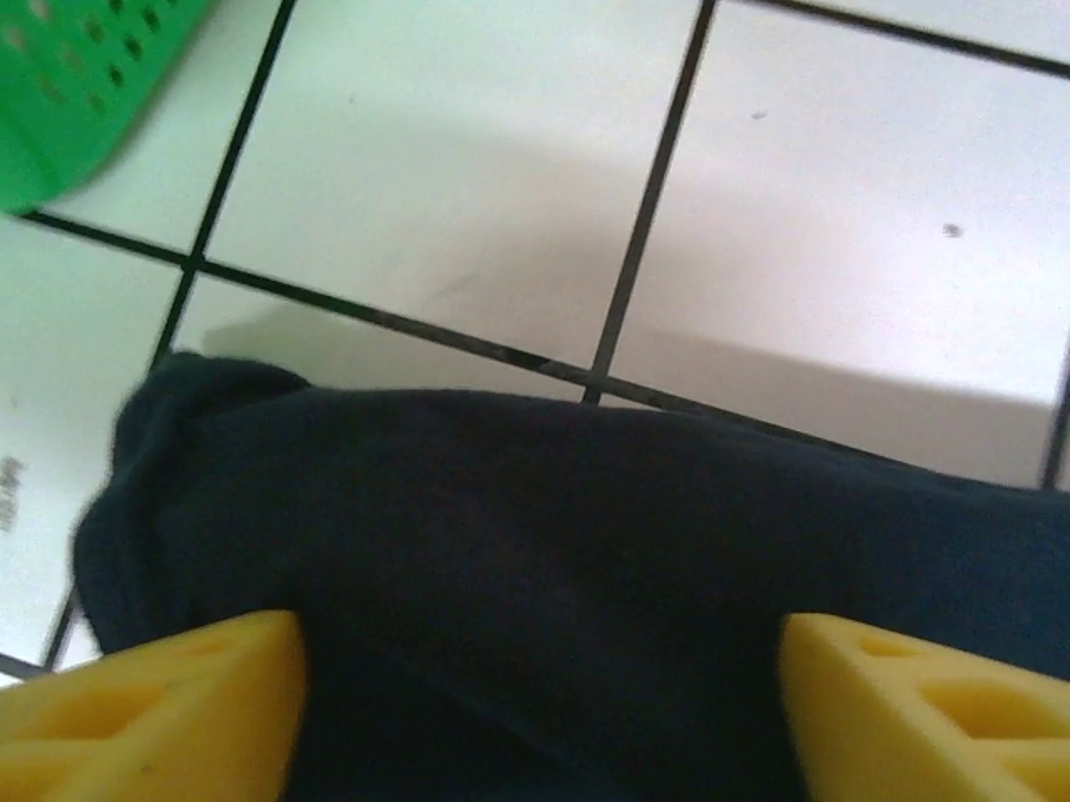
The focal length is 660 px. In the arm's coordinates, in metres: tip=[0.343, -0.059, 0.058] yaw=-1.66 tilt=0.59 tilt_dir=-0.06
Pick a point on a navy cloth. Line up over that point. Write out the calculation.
Navy cloth: at (552, 535)
Going straight down, the gripper lands at: (541, 645)
Error right in the image ≈ 0.002 m
Error up in the image ≈ 0.014 m
Image right, in the arm's axes = (cos(yaw), sin(yaw)) = (cos(-1.66), sin(-1.66)) = (-0.089, -0.996)
Image up, in the arm's axes = (-sin(yaw), cos(yaw)) = (0.996, -0.089)
Move = error right × image right + error up × image up = 0.002 × (-0.089, -0.996) + 0.014 × (0.996, -0.089) = (0.014, -0.003) m
New position = tip + move = (0.343, -0.059) + (0.014, -0.003) = (0.357, -0.062) m
Distance to move = √(0.014² + (-0.003)²) = 0.014 m
Lined up to begin with (within 0.02 m)? 0.014 < 0.02, so yes
